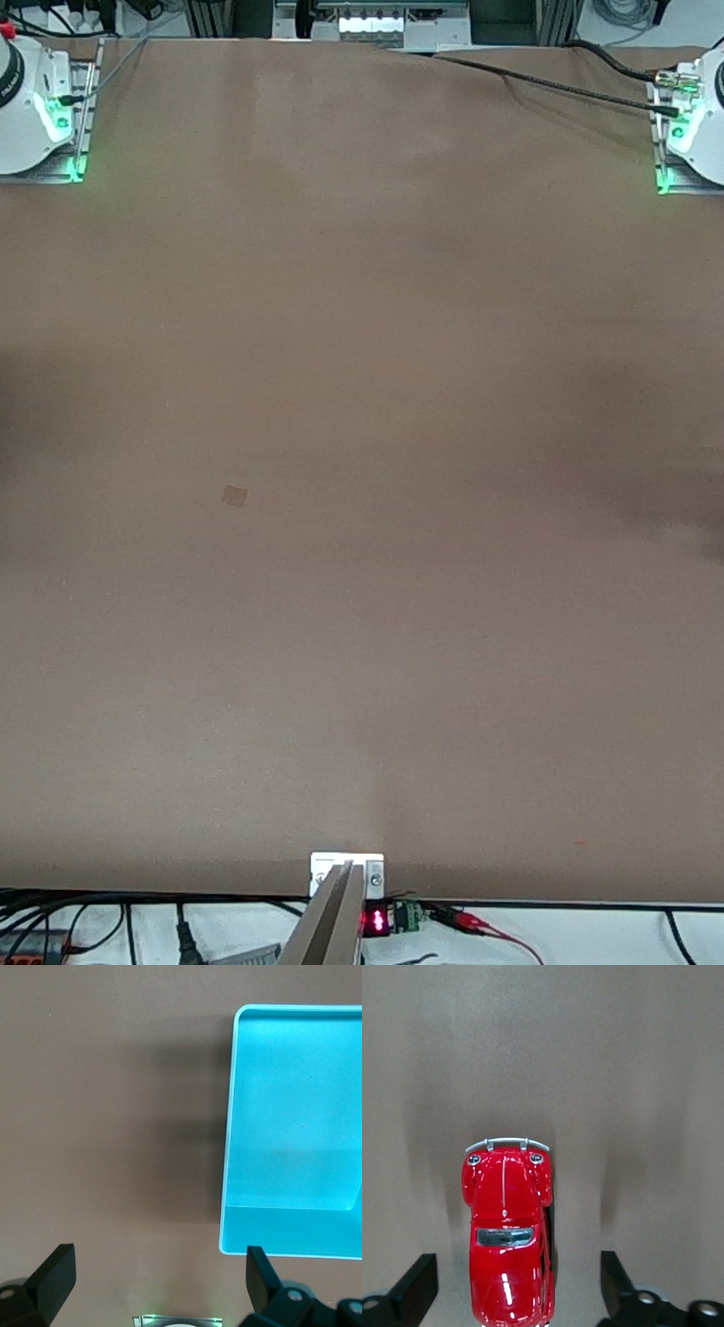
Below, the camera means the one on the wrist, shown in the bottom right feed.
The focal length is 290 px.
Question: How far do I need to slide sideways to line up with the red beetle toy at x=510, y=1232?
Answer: left by 0.3 cm

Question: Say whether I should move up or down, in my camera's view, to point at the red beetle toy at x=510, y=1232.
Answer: up

